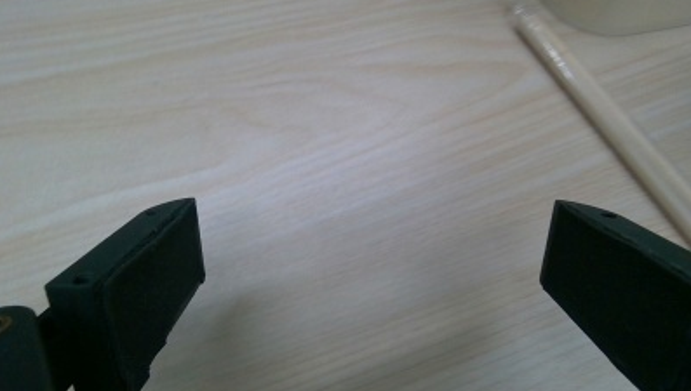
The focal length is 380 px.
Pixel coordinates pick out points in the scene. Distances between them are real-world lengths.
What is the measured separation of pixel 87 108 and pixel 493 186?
0.15 m

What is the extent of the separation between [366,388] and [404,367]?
0.039 feet

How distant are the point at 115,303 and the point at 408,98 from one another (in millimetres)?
123

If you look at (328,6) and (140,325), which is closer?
(140,325)

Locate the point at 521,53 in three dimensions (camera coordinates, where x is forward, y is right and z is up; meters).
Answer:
(0.165, 0.076, 0.062)

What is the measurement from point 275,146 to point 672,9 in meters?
0.18

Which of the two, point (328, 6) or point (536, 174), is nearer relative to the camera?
point (536, 174)

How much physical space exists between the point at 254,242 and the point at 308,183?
2.7cm

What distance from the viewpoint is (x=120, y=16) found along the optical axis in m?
0.16

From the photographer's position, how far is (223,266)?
0.11 m

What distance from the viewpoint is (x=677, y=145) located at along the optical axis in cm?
14.7

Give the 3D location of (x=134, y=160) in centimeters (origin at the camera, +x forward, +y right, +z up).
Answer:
(13.0, -7.4, 1.2)

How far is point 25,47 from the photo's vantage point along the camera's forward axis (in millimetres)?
151

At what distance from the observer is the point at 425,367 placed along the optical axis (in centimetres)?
10.5

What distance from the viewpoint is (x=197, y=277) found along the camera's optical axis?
84mm

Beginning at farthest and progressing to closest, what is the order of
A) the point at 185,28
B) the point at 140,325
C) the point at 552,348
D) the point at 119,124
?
the point at 185,28, the point at 119,124, the point at 552,348, the point at 140,325

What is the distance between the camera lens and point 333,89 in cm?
15.0

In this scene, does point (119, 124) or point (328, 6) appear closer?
point (119, 124)

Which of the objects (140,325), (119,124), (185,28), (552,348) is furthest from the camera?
(185,28)

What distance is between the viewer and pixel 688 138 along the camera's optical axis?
14.9 cm

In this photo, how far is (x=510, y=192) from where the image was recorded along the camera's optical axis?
13.3cm

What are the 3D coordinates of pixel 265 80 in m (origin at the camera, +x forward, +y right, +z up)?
(0.150, -0.032, 0.046)

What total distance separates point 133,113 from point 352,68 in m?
0.09
